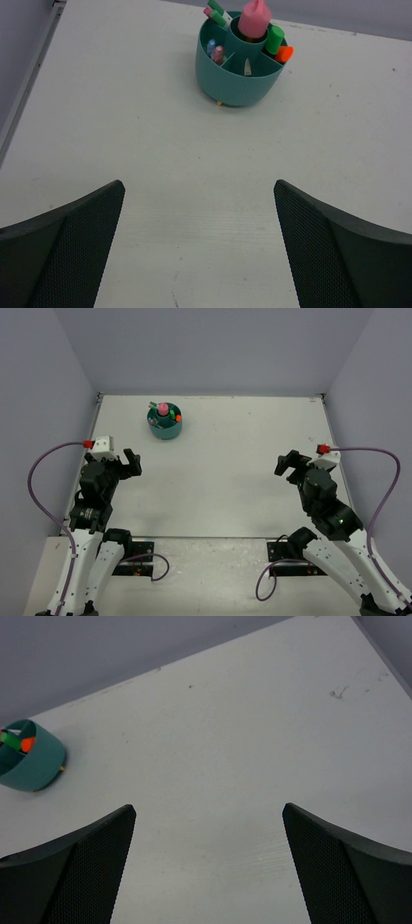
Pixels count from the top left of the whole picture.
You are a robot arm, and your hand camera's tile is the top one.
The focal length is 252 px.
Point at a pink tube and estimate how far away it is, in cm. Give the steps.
Position in the image: (254, 18)
Opposite edges: (241, 14), (268, 23)
Apparent span = sqrt((268 - 241)^2 + (23 - 14)^2) = 28 px
Actual span: about 4.0 cm
Distance from the camera = focal length * actual span / apparent span = 252 * 4.0 / 28 = 36.0 cm
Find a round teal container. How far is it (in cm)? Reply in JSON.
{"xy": [238, 80], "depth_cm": 38.0}
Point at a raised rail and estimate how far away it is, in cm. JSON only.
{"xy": [32, 70], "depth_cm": 43.5}
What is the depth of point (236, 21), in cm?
37.4
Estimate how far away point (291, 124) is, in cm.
46.5
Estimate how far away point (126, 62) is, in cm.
46.4
